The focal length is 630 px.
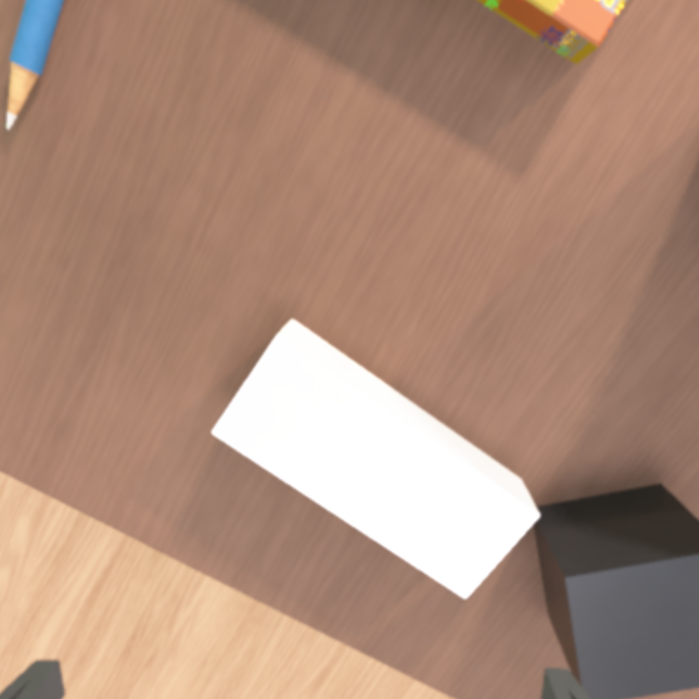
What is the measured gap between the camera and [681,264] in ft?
0.71

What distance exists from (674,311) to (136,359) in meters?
0.19

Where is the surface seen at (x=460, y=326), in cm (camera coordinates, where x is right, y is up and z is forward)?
(3.9, 0.8, 22.4)

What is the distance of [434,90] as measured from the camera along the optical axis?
209 millimetres

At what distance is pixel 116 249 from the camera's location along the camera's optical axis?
22.5 centimetres

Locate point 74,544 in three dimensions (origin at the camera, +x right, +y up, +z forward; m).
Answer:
(-0.434, -0.307, 0.976)

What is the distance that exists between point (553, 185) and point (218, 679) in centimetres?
104.7

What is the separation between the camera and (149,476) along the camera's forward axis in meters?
0.24

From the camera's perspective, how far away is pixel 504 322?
222 mm

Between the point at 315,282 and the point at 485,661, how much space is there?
171 mm

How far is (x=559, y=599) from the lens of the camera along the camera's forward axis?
20.8 cm

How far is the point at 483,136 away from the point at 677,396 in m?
0.12

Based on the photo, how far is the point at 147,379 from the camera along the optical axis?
9.22 inches

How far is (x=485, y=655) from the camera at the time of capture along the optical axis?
0.25 meters
